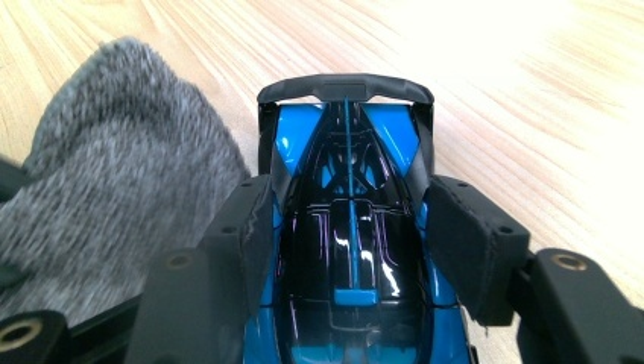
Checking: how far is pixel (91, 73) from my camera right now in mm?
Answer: 104 mm.
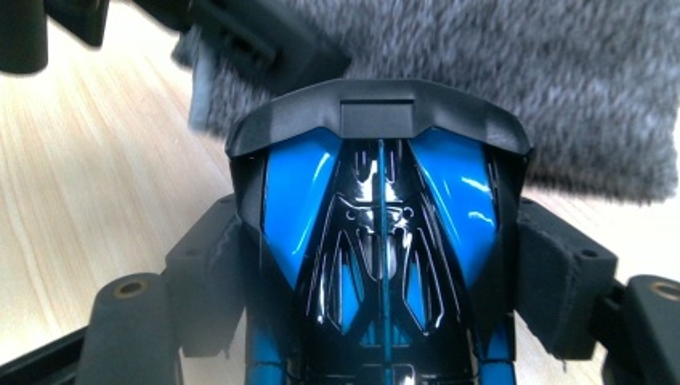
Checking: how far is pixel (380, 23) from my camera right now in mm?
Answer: 97 mm.
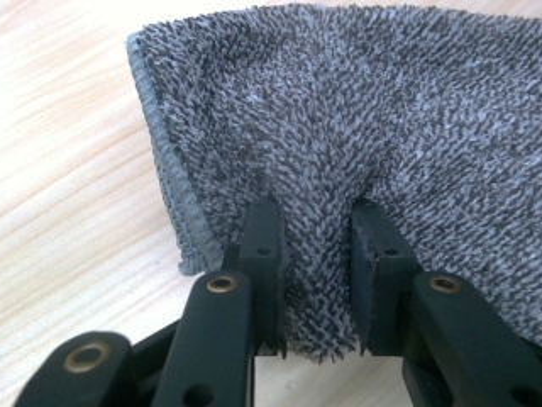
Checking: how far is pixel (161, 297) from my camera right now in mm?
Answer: 155 mm.
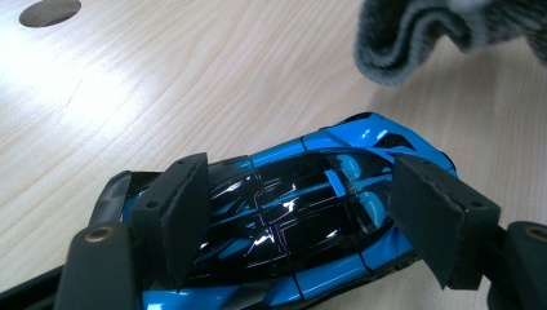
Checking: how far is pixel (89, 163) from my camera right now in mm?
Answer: 153 mm.
